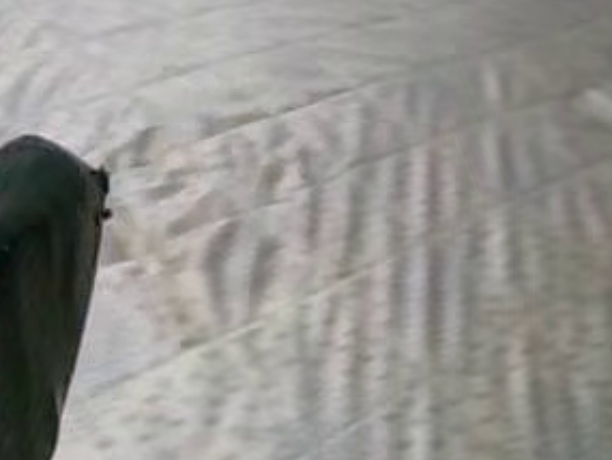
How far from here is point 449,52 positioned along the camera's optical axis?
889 mm

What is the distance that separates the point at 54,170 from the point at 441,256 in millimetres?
578

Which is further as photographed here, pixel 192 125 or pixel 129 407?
pixel 192 125

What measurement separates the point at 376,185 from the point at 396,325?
149 mm

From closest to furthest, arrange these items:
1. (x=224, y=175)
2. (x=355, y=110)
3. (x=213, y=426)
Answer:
(x=213, y=426) < (x=224, y=175) < (x=355, y=110)

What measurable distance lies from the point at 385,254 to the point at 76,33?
389mm

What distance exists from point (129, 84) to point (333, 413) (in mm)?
377

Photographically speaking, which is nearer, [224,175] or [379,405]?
[379,405]

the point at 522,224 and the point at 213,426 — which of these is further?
the point at 522,224

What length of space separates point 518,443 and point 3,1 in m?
0.639

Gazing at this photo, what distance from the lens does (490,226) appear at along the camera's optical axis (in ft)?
2.261

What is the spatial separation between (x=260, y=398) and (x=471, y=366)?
0.141 metres

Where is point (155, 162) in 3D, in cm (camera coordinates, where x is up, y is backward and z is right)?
(5.5, -69.7, -12.0)

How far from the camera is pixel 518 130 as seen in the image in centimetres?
79.9

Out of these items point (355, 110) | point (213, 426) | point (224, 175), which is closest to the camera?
point (213, 426)

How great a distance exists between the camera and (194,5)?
89.4 cm

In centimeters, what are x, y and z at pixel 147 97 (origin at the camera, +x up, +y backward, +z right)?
(11.6, -76.1, -13.9)

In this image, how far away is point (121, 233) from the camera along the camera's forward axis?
0.632 metres

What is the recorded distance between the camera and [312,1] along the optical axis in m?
0.935

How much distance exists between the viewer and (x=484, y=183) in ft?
2.393

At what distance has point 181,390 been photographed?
1.762 ft

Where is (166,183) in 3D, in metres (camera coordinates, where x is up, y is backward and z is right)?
(0.037, -0.679, -0.108)

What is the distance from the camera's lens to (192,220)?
2.136 feet
